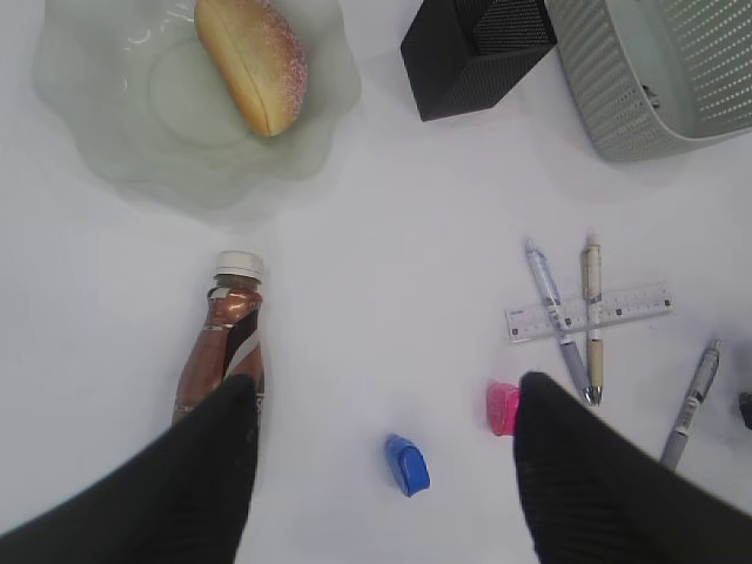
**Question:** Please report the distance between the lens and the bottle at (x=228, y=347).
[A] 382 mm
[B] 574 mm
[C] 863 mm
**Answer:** A

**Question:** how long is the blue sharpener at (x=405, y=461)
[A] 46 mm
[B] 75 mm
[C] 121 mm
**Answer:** A

